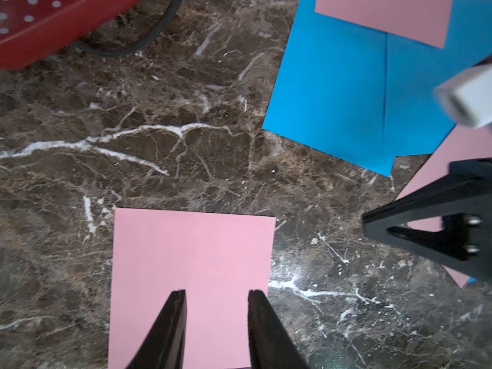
Does moving the pink paper at (413, 17) to the image centre require decreasing its x-coordinate?

yes

If the robot grabbed at the view's centre and missed the pink paper at (413, 17), which way should the next attempt move, left or right?

right

If the blue paper at (421, 66) is the target, which direction of camera turn would correct the aim, right or left?

right

